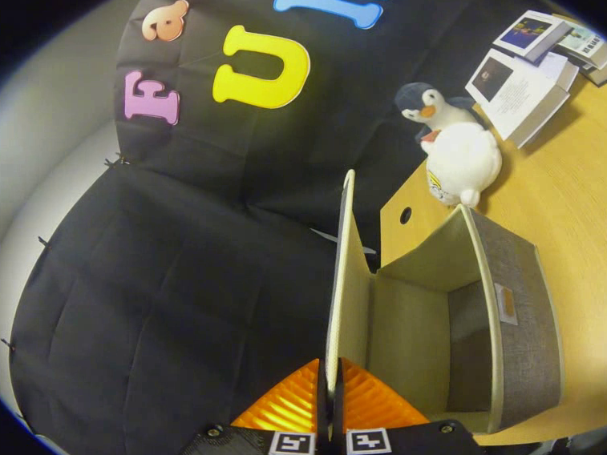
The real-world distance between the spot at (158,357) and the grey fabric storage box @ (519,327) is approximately 82.3cm.
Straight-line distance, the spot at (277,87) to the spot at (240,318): 83.4cm.
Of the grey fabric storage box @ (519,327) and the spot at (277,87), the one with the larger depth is the spot at (277,87).
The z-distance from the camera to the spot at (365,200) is 97.7cm.
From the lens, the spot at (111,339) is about 56.2cm away.
